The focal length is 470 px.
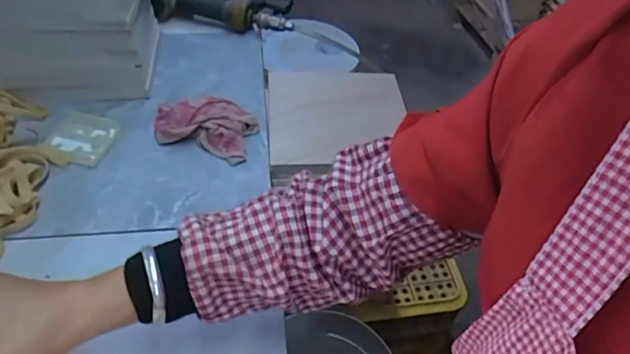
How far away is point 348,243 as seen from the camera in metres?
0.36

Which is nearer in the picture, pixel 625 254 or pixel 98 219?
pixel 625 254

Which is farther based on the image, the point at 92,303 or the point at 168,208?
the point at 168,208

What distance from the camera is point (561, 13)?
0.788ft

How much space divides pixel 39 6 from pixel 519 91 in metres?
0.55

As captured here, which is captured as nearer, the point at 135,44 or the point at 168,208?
the point at 168,208

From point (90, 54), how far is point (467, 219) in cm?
50.6

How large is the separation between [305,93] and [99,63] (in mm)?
266

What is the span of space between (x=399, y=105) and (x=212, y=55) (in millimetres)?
306

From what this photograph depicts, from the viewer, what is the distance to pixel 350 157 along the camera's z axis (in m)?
0.36

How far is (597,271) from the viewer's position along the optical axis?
0.19m

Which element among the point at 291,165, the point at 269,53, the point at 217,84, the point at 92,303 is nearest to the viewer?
the point at 92,303

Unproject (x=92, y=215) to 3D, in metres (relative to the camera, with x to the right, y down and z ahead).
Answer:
(-0.240, 0.041, 0.519)

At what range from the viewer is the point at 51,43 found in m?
0.58

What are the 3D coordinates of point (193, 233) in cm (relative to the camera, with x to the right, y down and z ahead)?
(-8.9, 4.2, 35.2)

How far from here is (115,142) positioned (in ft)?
1.95

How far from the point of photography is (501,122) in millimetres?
248

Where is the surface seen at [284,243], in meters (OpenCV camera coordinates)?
(-0.023, 0.049, 0.353)

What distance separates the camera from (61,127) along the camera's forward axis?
0.60 metres

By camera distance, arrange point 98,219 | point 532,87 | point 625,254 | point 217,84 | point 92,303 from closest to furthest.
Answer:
point 625,254
point 532,87
point 92,303
point 98,219
point 217,84

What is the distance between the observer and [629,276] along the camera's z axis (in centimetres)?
18.5

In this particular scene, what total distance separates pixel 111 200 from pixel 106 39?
0.654ft

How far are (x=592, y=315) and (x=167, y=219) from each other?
0.43 m
